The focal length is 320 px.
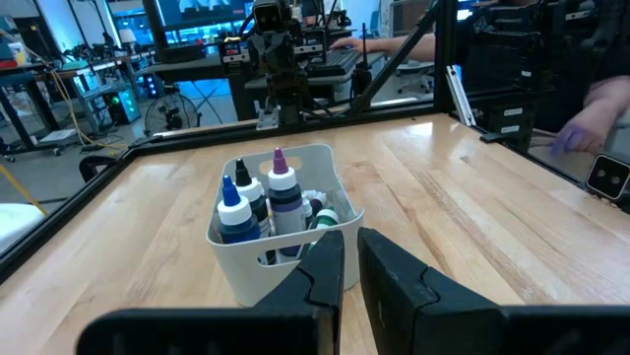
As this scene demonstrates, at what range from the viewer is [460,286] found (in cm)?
6.6

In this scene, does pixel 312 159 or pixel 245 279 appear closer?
pixel 245 279

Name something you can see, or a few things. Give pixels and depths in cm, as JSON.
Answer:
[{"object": "tray wall", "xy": [258, 266], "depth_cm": 26.6}]

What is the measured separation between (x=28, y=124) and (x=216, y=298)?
186.28 inches

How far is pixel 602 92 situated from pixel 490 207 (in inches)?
18.97

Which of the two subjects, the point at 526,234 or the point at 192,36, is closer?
the point at 526,234

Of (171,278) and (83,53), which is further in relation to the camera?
(83,53)

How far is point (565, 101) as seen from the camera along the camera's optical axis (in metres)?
0.722

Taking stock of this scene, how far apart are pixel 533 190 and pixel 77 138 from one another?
4.615 meters

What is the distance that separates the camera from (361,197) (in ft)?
1.483

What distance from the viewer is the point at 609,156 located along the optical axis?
14.48 inches

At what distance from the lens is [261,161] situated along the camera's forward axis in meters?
0.422

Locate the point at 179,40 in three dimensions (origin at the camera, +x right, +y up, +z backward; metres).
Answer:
(-0.512, 0.521, -1.177)

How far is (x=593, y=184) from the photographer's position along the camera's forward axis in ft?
1.266

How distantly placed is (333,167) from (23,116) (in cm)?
472.6

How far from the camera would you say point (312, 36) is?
57.6 centimetres

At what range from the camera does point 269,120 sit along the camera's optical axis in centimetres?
77.4

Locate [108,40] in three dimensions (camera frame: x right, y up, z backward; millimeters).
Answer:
(-2646, 1777, -4003)
